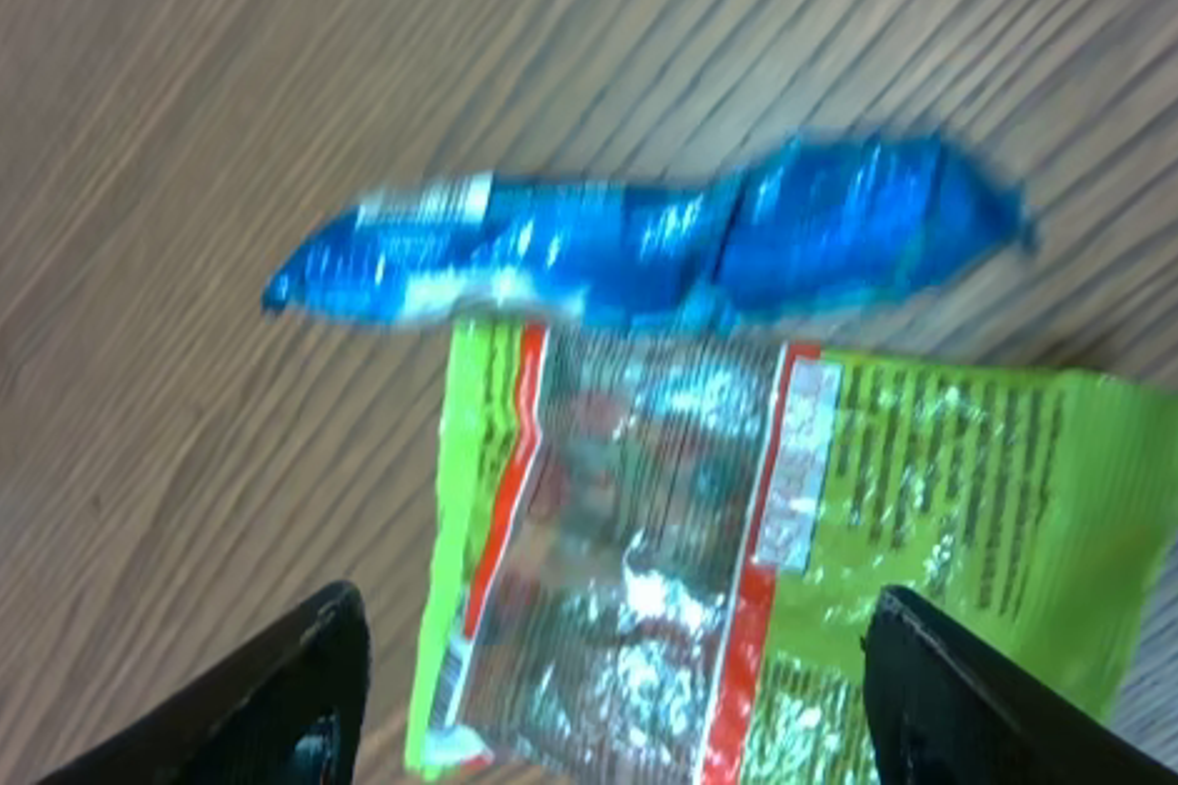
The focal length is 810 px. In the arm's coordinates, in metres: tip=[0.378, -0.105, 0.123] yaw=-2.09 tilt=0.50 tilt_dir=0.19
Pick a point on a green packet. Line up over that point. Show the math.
Green packet: pixel (701, 486)
Spot straight below the gripper: (770, 442)
Error right in the image: about -0.018 m
Error up in the image: about -0.014 m
Image right, in the arm's axes = (cos(yaw), sin(yaw)) = (cos(-2.09), sin(-2.09)) = (-0.496, -0.868)
Image up, in the arm's axes = (-sin(yaw), cos(yaw)) = (0.868, -0.496)
Move = error right * image right + error up * image up = -0.018 * (-0.496, -0.868) + (-0.014) * (0.868, -0.496) = (-0.003, 0.023) m
New position = tip + move = (0.378, -0.105) + (-0.003, 0.023) = (0.375, -0.082) m
Length of the move = sqrt((-0.003)^2 + 0.023^2) = 0.023 m
Already lined up (within 0.02 m)? 0.023 >= 0.02, so no
